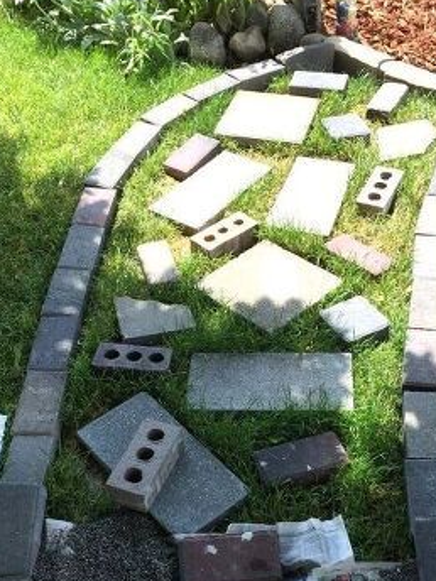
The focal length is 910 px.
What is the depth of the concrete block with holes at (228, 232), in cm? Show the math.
Opposite edges: (199, 251), (256, 221)
Physical size ~ 29.9 cm
Size in the image = sqrt((256 - 199)**2 + (251 - 221)**2) = 64 px
Distance from the camera = focal length * physical size / size in the image = 910 * 29.9 / 64 = 425.1 cm
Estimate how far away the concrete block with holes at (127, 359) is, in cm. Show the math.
Opposite edges: (94, 354), (171, 361)
Physical size ~ 31.1 cm
Size in the image = sqrt((171 - 94)**2 + (361 - 354)**2) = 77 px
Distance from the camera = focal length * physical size / size in the image = 910 * 31.1 / 77 = 367.5 cm
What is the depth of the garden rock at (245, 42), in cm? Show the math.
Opposite edges: (230, 53), (265, 39)
Physical size ~ 22.6 cm
Size in the image = sqrt((265 - 230)**2 + (53 - 39)**2) = 38 px
Distance from the camera = focal length * physical size / size in the image = 910 * 22.6 / 38 = 541.2 cm
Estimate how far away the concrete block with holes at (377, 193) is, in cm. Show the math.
Opposite edges: (388, 167), (370, 212)
Physical size ~ 23.6 cm
Size in the image = sqrt((388 - 370)**2 + (212 - 167)**2) = 48 px
Distance from the camera = focal length * physical size / size in the image = 910 * 23.6 / 48 = 447.4 cm
